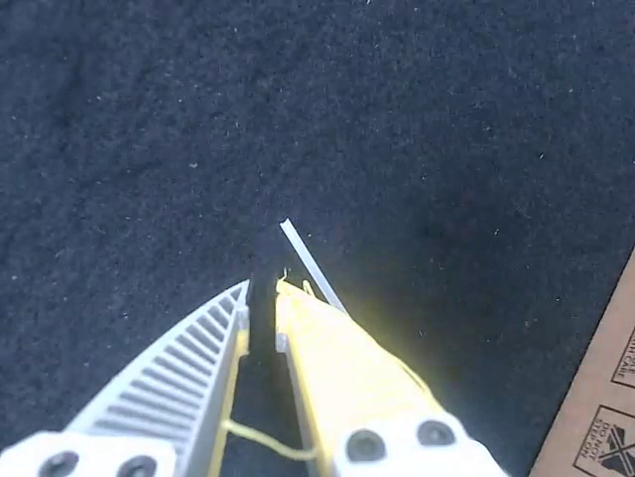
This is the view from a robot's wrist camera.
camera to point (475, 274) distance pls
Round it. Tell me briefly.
About 16 cm.
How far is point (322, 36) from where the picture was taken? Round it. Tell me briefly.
It's about 16 cm away.
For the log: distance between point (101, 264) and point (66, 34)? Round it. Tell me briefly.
It comes to 7 cm.
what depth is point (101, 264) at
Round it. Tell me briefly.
Point (101, 264) sits about 14 cm away.
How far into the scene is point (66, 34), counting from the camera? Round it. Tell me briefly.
It's 14 cm away.
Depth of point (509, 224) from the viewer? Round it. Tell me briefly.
That's 17 cm.
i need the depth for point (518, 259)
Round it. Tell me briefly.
Its depth is about 17 cm.
